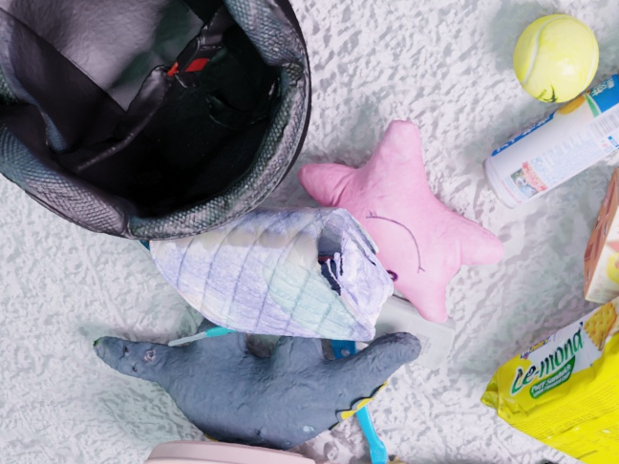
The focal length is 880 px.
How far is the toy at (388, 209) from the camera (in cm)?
78.6
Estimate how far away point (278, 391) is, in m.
0.85
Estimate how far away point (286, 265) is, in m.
0.72
